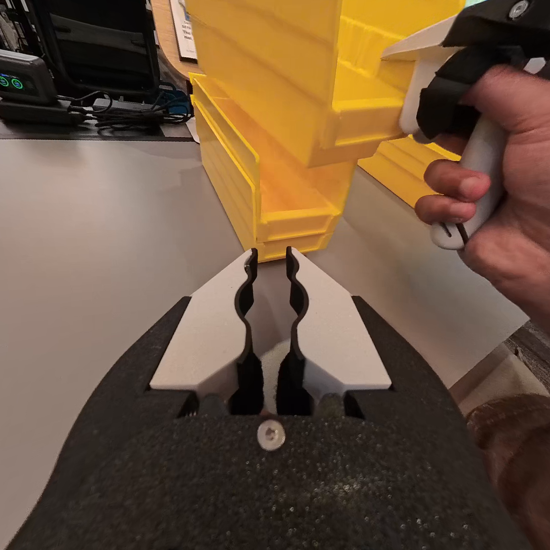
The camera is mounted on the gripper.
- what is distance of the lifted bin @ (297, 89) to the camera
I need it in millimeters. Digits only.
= 153
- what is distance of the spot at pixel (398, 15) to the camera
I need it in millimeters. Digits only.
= 172
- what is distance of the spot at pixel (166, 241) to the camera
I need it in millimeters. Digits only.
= 279
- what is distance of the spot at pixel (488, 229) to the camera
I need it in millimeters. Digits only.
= 150
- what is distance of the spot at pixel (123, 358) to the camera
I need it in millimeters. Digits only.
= 70
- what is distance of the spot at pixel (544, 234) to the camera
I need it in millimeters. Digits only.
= 126
